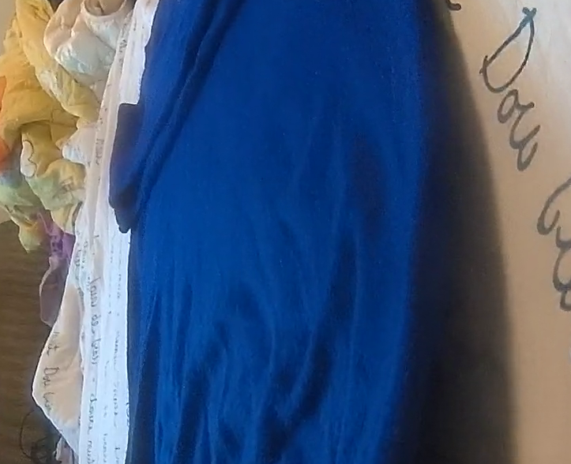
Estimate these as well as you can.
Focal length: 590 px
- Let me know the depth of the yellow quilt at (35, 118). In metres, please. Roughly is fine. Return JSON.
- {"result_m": 1.12}
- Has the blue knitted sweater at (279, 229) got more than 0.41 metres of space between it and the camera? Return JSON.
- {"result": false}
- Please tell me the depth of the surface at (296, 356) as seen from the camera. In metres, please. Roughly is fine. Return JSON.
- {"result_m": 0.20}
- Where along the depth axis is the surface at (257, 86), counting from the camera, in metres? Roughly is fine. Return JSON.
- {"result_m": 0.29}
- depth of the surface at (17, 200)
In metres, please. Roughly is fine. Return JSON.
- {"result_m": 1.24}
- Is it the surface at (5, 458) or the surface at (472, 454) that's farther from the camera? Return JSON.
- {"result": "surface at (5, 458)"}
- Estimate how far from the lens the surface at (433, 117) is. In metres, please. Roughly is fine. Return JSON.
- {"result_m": 0.16}
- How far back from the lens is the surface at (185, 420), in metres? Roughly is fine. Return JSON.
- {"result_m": 0.31}
